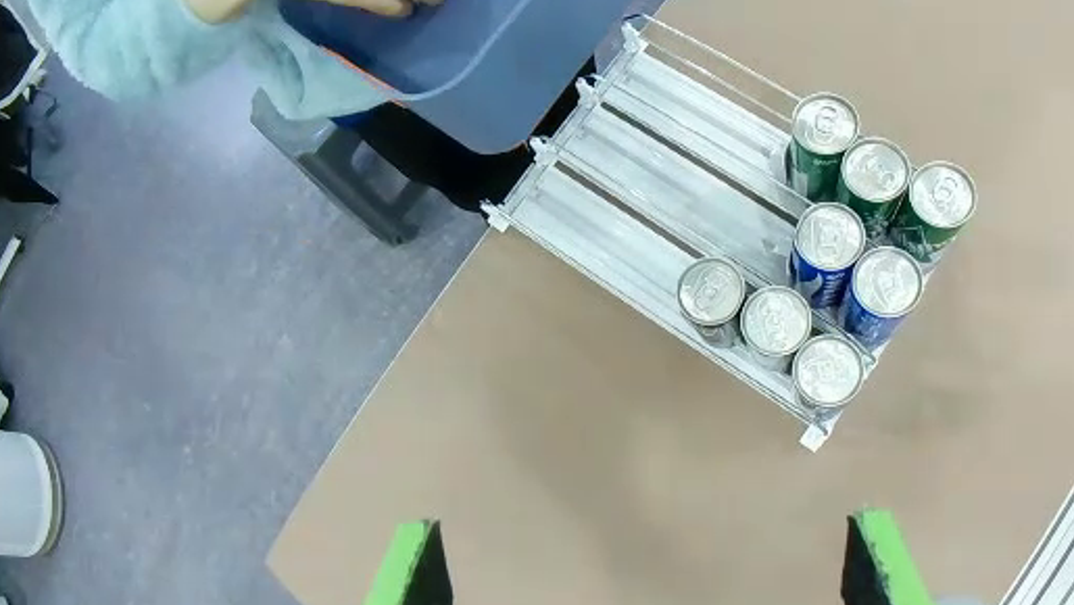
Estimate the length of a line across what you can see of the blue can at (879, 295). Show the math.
Physical size ≈ 4.8 cm
Opposite edges: (853, 273), (904, 316)
Apparent size = √((904 − 853)² + (316 − 273)²) = 67 px
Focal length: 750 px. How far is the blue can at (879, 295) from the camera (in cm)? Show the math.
Distance from the camera = focal length × physical size ÷ apparent size = 750 × 4.8 ÷ 67 = 53.7 cm
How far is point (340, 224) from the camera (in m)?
1.793
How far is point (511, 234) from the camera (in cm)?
72.4
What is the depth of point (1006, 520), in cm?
59.0
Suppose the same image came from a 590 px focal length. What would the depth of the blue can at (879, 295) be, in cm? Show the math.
Distance from the camera = focal length × physical size ÷ apparent size = 590 × 4.8 ÷ 67 = 42.3 cm
